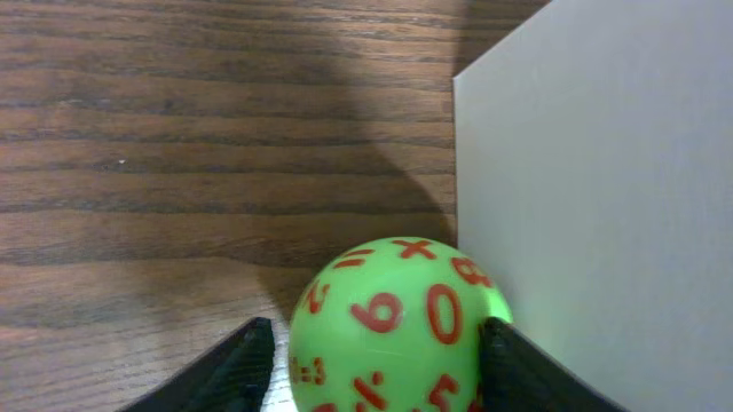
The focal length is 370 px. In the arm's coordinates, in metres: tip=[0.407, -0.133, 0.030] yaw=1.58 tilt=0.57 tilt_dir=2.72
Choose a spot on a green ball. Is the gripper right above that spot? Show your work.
Green ball: pixel (395, 304)
Where the gripper would land: (365, 338)
Offset right in the image ~ 0.003 m
Offset up in the image ~ 0.011 m
Image right, in the arm's axes = (cos(yaw), sin(yaw)) = (cos(1.58), sin(1.58)) = (-0.009, 1.000)
Image up, in the arm's axes = (-sin(yaw), cos(yaw)) = (-1.000, -0.009)
Move = offset right * image right + offset up * image up = 0.003 * (-0.009, 1.000) + 0.011 * (-1.000, -0.009) = (-0.011, 0.003) m
New position = tip + move = (0.407, -0.133) + (-0.011, 0.003) = (0.396, -0.130) m
Distance to move = sqrt((-0.011)**2 + 0.003**2) = 0.011 m
Lined up (within 0.02 m)? 0.011 < 0.02, so yes
